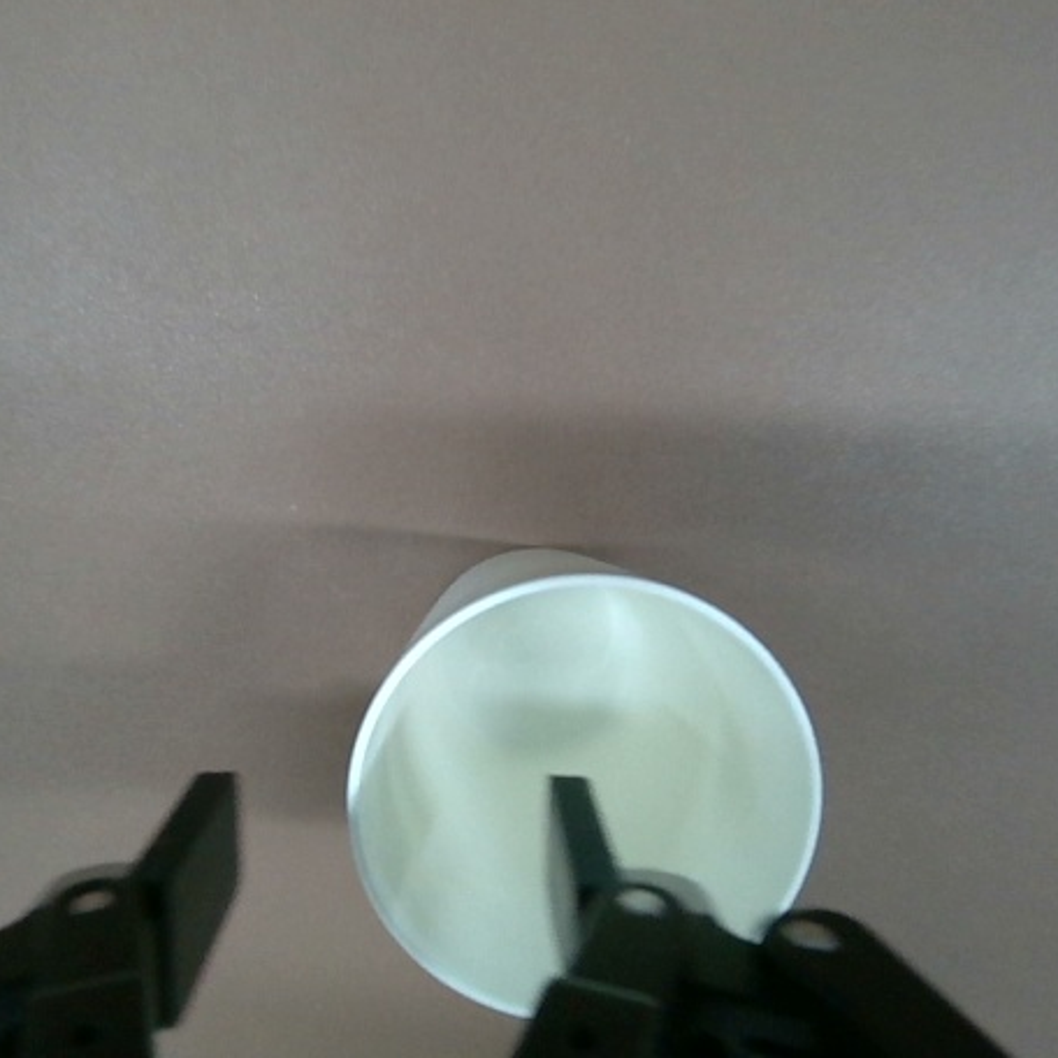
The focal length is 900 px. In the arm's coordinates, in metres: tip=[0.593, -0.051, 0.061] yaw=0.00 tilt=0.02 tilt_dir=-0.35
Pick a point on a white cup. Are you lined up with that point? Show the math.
White cup: pixel (555, 664)
Where the gripper would land: (389, 851)
Offset right in the picture ~ 0.040 m
Offset up in the picture ~ 0.017 m
Picture right, in the arm's axes = (cos(yaw), sin(yaw)) = (cos(0.00), sin(0.00)) = (1.000, 0.000)
Picture up, in the arm's axes = (-sin(yaw), cos(yaw)) = (0.000, 1.000)
Move = offset right * picture right + offset up * picture up = 0.040 * (1.000, 0.000) + 0.017 * (0.000, 1.000) = (0.040, 0.017) m
New position = tip + move = (0.593, -0.051) + (0.040, 0.017) = (0.633, -0.034) m
Distance to move = sqrt(0.040**2 + 0.017**2) = 0.043 m
Lined up (within 0.02 m)? 0.043 >= 0.02, so no
